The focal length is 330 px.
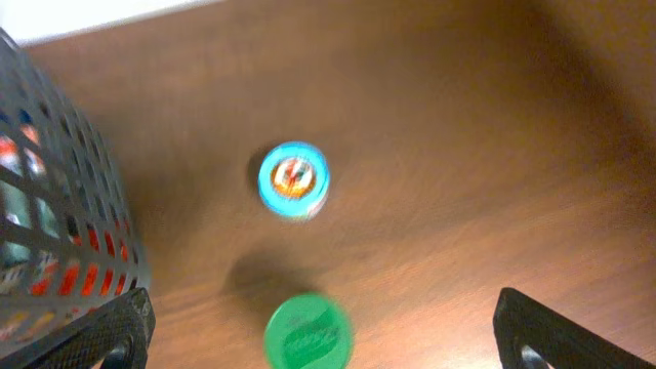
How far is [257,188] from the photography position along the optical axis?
0.375 m

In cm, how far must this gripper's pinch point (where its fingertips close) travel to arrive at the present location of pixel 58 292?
19.4

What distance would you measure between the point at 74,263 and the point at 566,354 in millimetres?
261

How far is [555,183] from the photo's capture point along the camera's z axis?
1.239 feet

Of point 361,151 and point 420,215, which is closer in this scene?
point 420,215

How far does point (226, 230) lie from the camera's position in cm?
35.8

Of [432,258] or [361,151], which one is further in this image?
[361,151]

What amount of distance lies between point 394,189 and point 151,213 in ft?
0.887

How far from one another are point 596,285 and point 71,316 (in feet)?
1.508

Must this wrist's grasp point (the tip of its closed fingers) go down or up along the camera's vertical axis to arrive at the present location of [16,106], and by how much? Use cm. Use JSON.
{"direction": "up", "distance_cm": 8.3}

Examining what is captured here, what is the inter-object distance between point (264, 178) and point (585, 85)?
425 mm

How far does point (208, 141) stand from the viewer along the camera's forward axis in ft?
1.295

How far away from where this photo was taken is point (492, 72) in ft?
1.420

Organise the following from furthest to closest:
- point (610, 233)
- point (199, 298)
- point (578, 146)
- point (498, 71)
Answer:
point (498, 71) > point (578, 146) > point (610, 233) > point (199, 298)

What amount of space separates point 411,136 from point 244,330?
28.0 cm

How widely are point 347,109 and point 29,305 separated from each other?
13.34 inches

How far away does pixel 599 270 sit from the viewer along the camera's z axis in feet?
1.128

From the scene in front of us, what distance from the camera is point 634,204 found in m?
0.369

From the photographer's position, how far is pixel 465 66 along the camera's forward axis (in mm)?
436

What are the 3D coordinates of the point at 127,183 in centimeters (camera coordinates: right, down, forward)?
(-22.4, 0.1, 37.6)

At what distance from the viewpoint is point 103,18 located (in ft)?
1.492

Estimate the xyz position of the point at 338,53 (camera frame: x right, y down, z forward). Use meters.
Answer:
(0.018, -0.173, 0.442)

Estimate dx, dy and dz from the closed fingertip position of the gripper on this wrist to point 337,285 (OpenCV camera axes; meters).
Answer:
(0.013, 0.069, 0.244)

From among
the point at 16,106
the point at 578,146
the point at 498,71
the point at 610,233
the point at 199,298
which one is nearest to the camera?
the point at 16,106

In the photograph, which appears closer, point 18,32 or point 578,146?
point 578,146

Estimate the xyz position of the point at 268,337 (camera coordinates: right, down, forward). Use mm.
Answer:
(-42, 114, 244)

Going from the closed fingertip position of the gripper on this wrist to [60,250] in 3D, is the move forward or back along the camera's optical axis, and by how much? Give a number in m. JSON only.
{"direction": "forward", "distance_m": 0.109}
